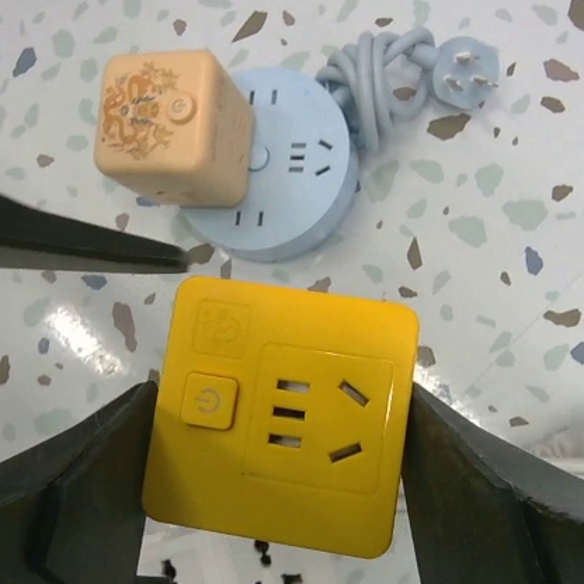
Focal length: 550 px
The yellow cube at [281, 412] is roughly 6 cm across.
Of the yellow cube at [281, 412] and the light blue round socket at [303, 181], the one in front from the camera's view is the yellow cube.
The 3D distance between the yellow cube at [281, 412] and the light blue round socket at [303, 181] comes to 18 cm.
